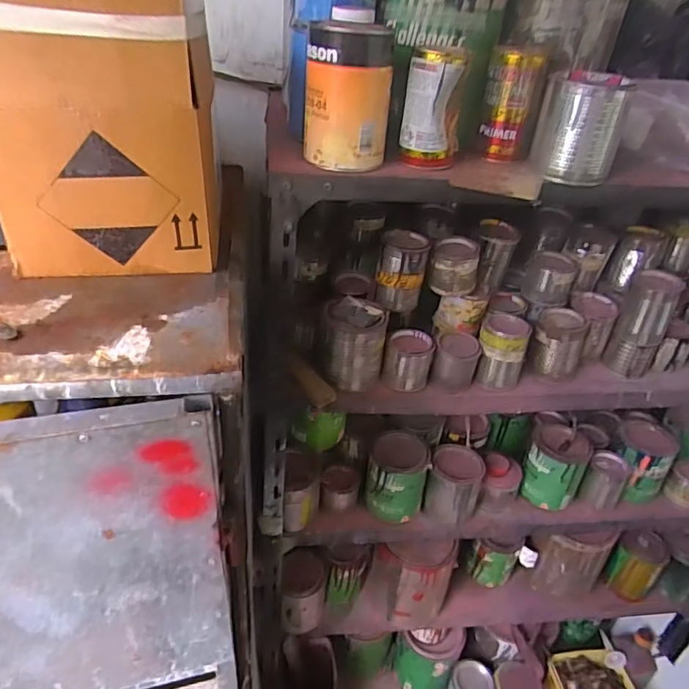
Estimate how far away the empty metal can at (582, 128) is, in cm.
69.0
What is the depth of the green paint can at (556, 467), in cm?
105.5
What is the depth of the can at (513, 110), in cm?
73.8
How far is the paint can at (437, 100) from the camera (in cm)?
68.1
